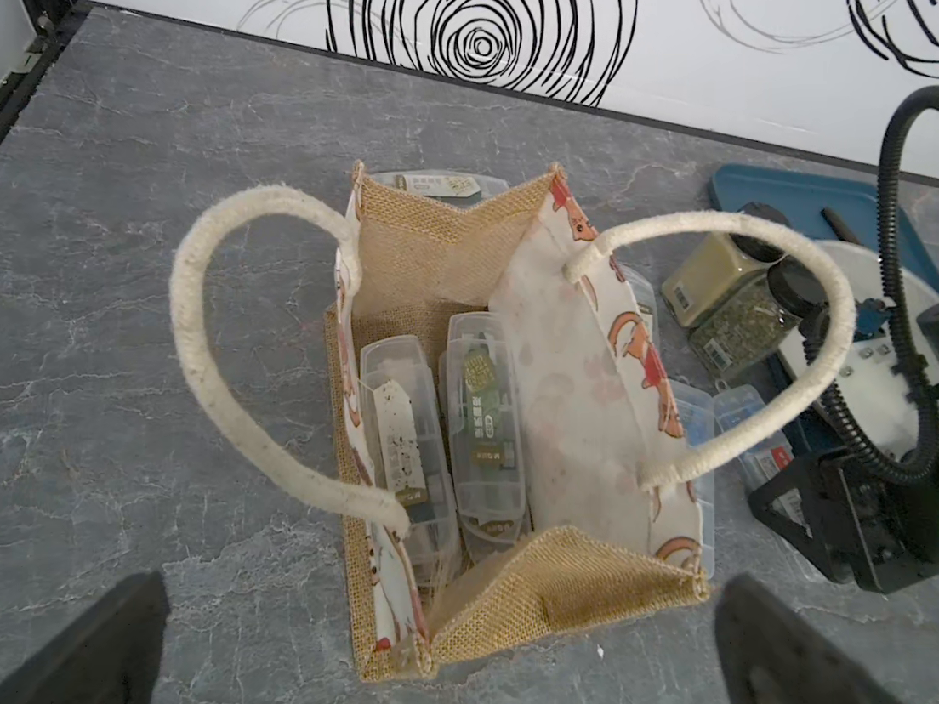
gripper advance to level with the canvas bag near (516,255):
0.28 metres
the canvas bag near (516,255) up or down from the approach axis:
down
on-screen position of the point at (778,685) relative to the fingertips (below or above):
below
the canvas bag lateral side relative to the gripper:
right
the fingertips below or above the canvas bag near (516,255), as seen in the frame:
below
